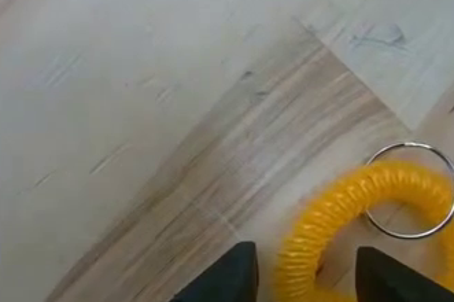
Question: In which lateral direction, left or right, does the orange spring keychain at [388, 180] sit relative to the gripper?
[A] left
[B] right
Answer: [B]

